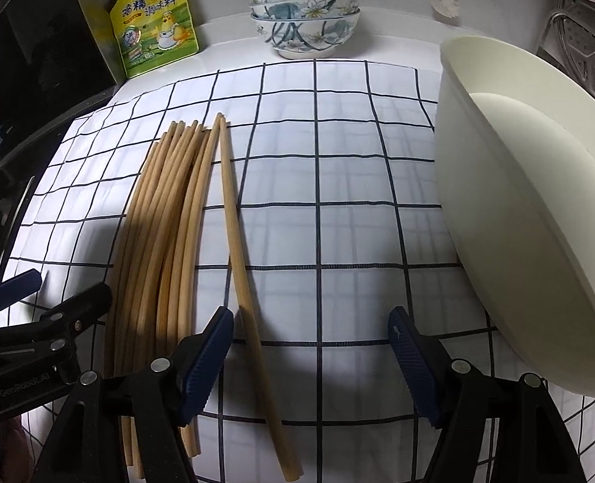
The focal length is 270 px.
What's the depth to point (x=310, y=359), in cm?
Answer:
11.5
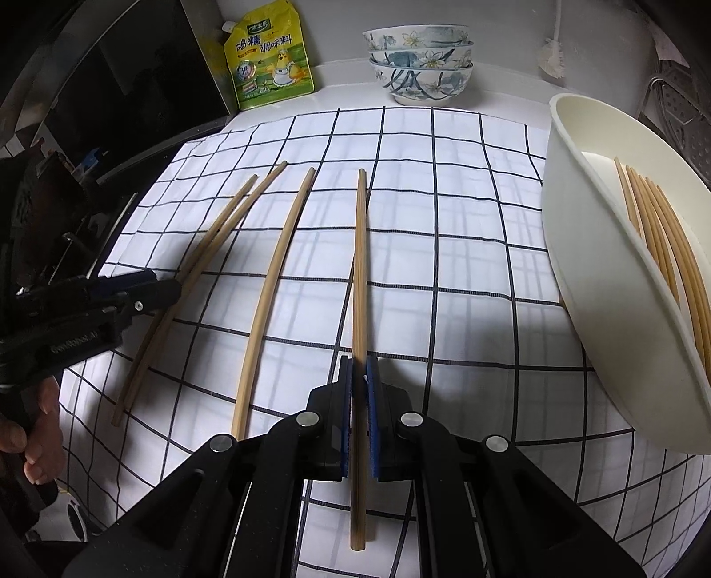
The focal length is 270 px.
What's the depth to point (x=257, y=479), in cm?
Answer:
5.2
